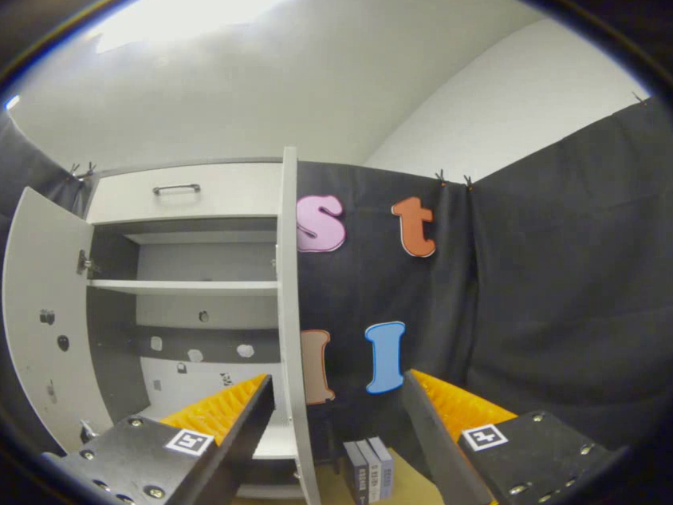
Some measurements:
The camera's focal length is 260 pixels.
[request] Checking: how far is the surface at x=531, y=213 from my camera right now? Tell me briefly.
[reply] Looks like 71.8 centimetres.
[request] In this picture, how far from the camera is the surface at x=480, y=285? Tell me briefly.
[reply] 87.7 centimetres or so.
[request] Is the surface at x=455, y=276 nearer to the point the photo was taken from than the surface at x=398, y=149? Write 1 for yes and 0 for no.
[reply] 1
